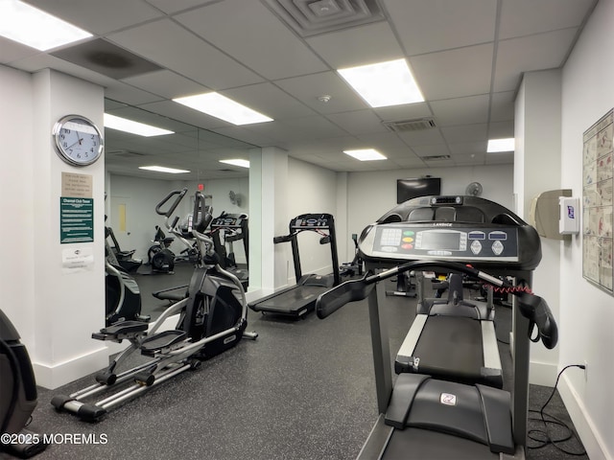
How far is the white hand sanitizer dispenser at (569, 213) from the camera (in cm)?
236.1
